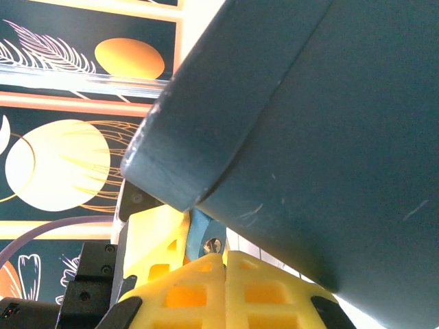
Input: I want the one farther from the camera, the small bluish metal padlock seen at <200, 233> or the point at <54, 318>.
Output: point at <54, 318>
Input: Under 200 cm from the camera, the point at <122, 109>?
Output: Yes.
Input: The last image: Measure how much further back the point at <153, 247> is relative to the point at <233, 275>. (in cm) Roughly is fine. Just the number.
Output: 4
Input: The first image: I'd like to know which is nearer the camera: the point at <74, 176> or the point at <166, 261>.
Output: point at <166, 261>
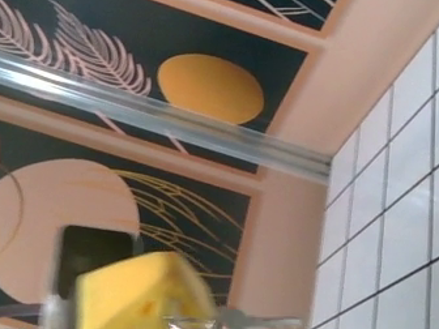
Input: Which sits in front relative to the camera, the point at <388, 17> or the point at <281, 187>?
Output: point at <388, 17>
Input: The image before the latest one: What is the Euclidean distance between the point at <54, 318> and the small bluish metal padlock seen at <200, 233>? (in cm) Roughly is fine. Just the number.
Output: 16
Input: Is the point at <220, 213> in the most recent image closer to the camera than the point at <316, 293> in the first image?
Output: No.
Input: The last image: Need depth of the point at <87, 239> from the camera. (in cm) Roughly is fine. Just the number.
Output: 26
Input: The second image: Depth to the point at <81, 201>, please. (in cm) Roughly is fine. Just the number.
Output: 83
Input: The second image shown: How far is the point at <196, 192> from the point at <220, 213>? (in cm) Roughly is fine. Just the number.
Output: 5
